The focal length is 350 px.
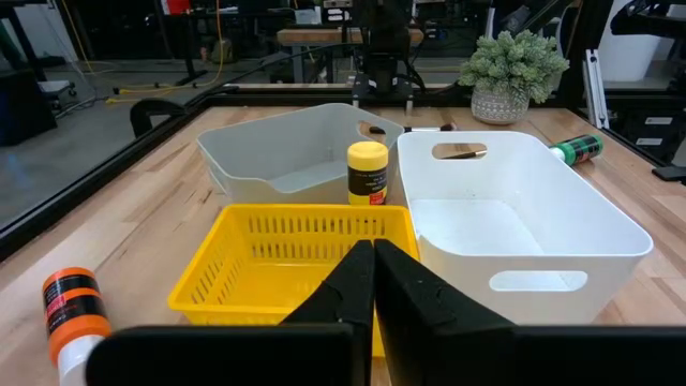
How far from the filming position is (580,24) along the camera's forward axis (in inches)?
23.96

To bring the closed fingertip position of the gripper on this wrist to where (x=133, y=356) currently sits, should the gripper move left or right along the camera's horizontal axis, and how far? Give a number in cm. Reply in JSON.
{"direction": "left", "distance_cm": 3.2}

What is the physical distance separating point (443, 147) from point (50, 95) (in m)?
4.540

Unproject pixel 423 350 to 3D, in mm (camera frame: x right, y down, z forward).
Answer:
(14, 27, 61)

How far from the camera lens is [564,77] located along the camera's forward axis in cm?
65.9

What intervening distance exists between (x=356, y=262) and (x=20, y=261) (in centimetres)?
39.2

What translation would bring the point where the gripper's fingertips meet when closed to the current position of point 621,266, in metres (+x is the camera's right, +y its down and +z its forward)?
(0.149, 0.021, 0.089)

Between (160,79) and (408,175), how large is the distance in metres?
4.950

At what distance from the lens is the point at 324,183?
12.79 inches

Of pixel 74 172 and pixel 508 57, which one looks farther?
pixel 74 172

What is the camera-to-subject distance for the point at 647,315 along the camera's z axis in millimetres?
258

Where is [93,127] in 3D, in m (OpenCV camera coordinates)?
(-2.401, -0.664, 3.280)

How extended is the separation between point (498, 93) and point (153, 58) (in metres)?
5.275

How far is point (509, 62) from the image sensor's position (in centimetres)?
53.9

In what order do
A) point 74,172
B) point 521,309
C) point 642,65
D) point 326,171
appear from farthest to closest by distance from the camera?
1. point 642,65
2. point 74,172
3. point 326,171
4. point 521,309

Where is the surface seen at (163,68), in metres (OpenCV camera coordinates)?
(-2.441, -1.726, 4.624)

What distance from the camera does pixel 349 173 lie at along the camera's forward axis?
11.52 inches

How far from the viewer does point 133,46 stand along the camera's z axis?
456.0 centimetres

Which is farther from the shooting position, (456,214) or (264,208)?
(456,214)

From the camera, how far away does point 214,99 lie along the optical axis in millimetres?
737

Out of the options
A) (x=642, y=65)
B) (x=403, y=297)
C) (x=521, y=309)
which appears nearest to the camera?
(x=403, y=297)

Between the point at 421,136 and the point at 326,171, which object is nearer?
the point at 421,136

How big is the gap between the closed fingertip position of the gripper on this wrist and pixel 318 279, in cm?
19.2

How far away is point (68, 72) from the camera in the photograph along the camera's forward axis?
4296 millimetres

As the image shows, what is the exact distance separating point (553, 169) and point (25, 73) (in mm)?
4144

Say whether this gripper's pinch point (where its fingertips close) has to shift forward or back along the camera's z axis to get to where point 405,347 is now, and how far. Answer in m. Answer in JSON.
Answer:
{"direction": "back", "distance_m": 0.038}

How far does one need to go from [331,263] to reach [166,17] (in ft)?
16.119
